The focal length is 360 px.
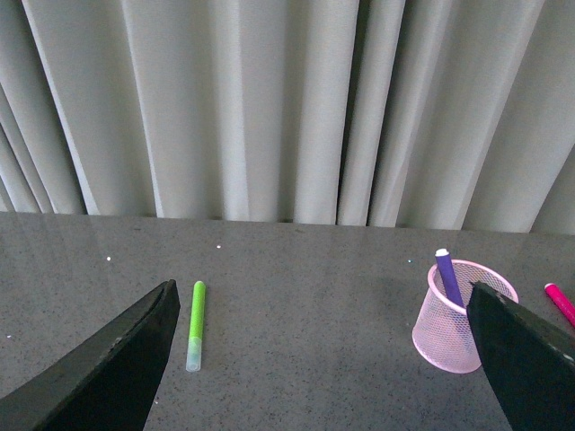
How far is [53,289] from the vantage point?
1.592 ft

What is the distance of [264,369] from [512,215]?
55.8cm

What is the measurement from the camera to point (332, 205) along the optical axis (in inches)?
25.66

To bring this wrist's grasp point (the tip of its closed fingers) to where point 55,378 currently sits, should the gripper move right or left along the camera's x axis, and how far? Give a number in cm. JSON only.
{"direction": "left", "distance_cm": 5.0}

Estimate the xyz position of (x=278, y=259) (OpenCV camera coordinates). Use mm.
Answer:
(-13, 61, 569)

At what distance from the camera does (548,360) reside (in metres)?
0.072

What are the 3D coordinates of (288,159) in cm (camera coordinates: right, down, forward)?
(0.2, -10.7, 62.8)

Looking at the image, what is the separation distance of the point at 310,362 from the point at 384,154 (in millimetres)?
364

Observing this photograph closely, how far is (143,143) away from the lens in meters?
0.589

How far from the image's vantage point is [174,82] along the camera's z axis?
53.5 centimetres

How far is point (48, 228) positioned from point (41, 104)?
207mm

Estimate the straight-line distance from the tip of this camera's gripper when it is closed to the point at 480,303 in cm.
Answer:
4.3

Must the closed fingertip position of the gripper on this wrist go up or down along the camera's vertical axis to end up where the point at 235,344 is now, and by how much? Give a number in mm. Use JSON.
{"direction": "down", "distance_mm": 124}

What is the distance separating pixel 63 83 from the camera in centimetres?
50.8

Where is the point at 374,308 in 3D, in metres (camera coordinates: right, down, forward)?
(0.118, 0.119, 0.485)

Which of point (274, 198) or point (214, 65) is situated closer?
point (214, 65)

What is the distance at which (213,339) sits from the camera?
0.424 meters

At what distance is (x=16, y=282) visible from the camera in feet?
1.624

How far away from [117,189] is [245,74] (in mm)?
319

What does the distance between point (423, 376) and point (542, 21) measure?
1.711ft

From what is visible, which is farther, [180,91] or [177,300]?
[180,91]

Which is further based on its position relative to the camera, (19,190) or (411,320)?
(19,190)

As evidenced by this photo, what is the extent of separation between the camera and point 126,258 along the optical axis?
0.551 m

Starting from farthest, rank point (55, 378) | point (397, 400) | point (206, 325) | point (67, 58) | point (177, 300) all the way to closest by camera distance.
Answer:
point (67, 58) > point (206, 325) > point (397, 400) > point (177, 300) > point (55, 378)

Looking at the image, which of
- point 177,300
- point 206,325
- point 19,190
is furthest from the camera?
point 19,190

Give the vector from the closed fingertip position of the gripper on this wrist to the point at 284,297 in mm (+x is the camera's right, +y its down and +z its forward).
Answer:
(-13, 84, 391)

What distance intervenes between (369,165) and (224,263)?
0.288 metres
